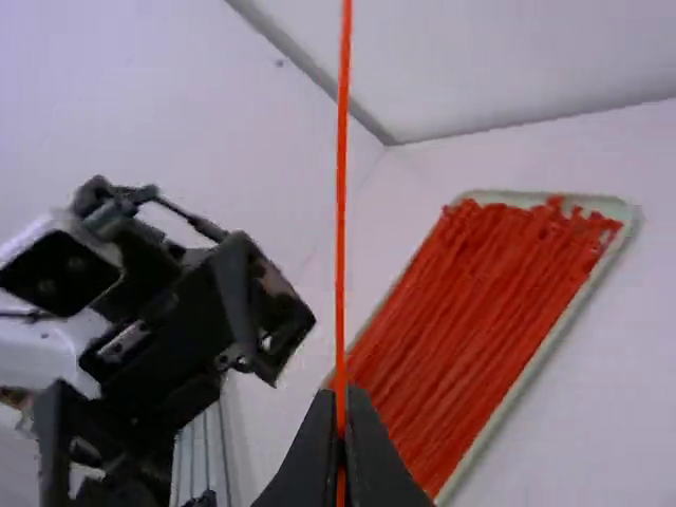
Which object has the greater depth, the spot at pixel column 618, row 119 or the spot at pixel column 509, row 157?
the spot at pixel column 509, row 157
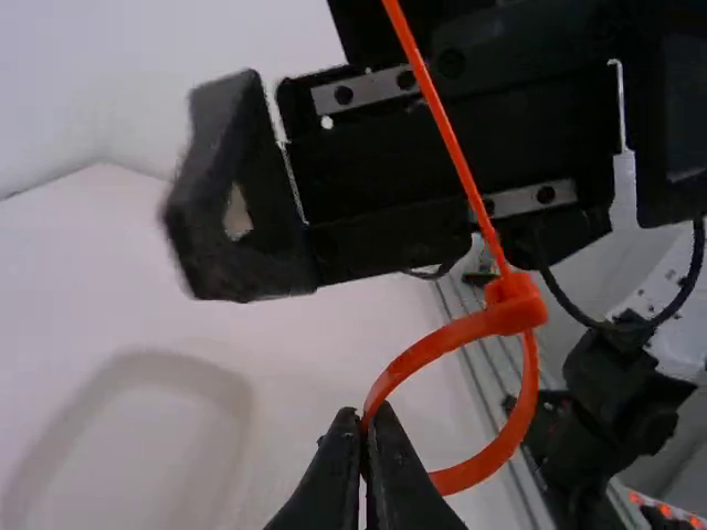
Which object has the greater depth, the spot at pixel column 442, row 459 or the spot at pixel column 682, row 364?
the spot at pixel column 442, row 459
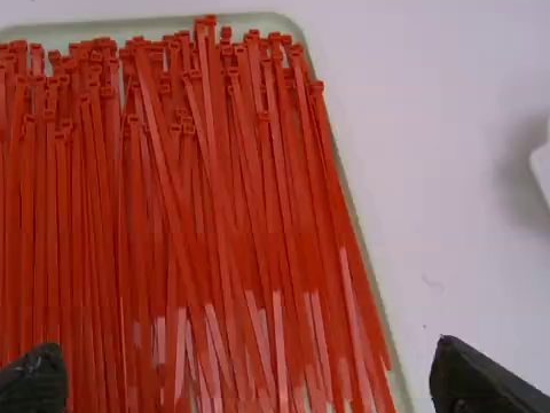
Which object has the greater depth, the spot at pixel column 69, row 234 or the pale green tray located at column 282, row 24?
the pale green tray located at column 282, row 24
